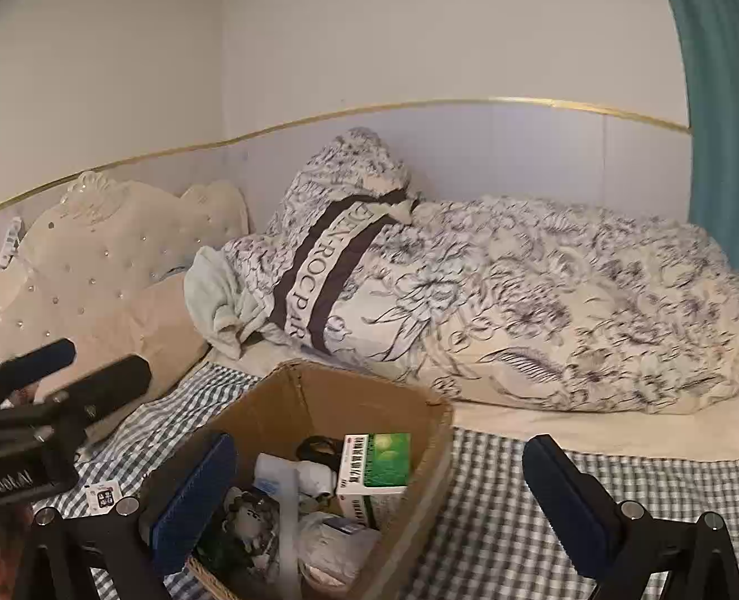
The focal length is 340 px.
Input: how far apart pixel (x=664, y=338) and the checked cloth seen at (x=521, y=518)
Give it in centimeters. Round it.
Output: Just about 39 centimeters.
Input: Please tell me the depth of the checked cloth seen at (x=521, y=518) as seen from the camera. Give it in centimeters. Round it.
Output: About 32 centimeters.
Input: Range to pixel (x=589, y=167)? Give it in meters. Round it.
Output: I'd estimate 0.91 meters.
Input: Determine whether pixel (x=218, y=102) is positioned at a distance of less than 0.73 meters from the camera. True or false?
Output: False.
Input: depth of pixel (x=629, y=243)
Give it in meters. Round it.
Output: 0.59 meters, roughly.
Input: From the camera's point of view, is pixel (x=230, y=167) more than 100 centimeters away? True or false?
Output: True.
